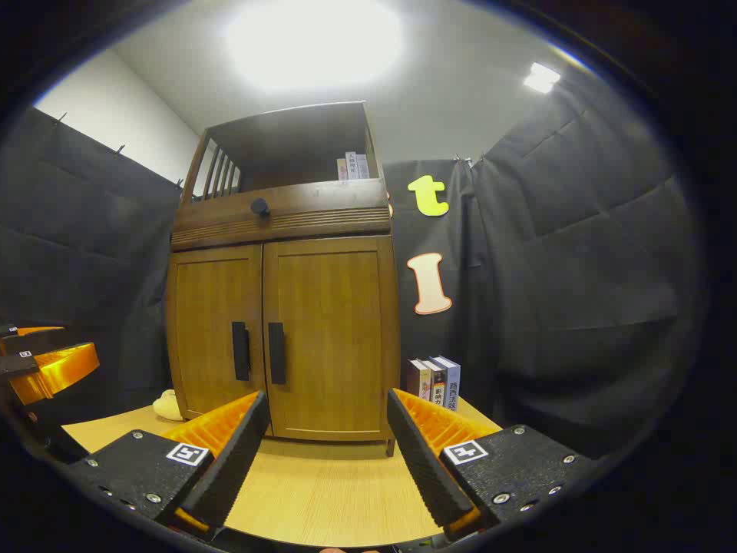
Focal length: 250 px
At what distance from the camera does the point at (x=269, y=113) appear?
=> approximately 0.637 m
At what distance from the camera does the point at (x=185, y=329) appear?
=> approximately 0.463 m
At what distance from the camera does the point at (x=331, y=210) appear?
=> approximately 0.534 m
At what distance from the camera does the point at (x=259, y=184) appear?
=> approximately 0.971 m
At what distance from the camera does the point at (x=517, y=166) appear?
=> approximately 0.921 m
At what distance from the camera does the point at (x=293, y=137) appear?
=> approximately 0.792 m
